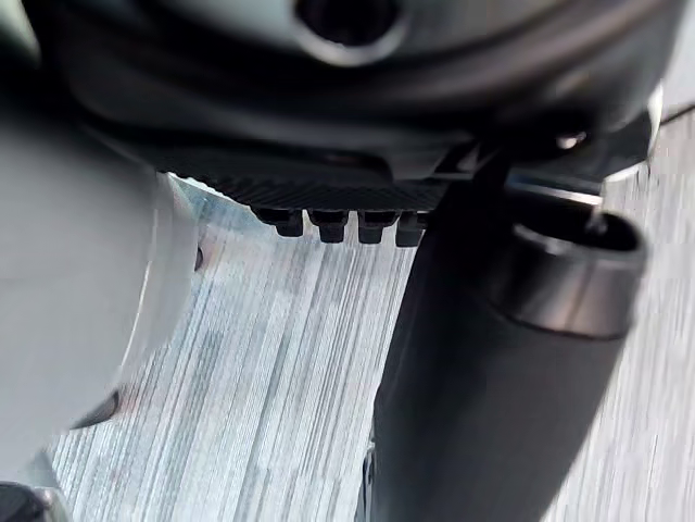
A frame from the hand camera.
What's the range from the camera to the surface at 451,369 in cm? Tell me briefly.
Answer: Somewhere near 5.0 centimeters.
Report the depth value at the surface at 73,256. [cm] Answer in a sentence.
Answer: It's about 9.1 centimeters away.
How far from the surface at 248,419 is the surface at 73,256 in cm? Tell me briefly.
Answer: 54.5 centimeters
